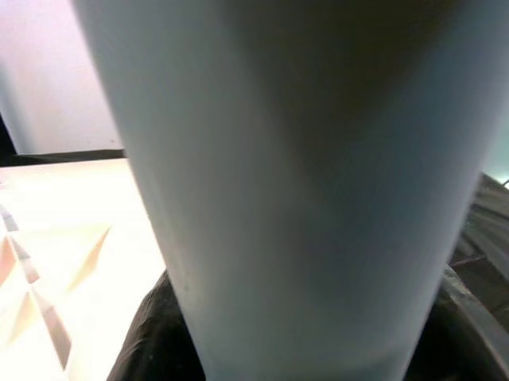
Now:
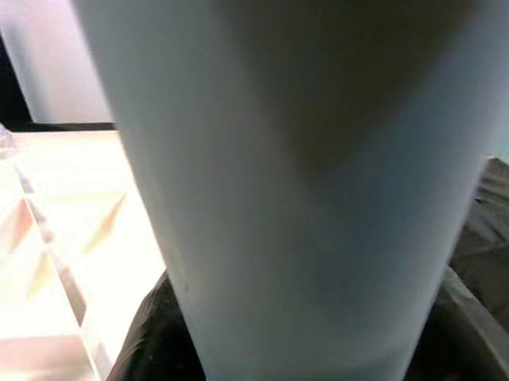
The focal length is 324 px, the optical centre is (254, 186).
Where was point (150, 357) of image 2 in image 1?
on the gripper
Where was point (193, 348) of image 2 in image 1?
on the gripper
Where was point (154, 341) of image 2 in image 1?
on the gripper
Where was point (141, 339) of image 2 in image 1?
on the gripper
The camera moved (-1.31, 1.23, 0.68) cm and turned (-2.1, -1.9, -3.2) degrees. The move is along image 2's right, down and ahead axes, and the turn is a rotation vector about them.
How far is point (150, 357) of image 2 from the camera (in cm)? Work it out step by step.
In image 1: it moves with the camera, so can't triangulate
Estimated depth ≈ 5.8 cm
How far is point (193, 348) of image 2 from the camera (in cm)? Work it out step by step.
In image 1: it moves with the camera, so can't triangulate
Estimated depth ≈ 6.4 cm
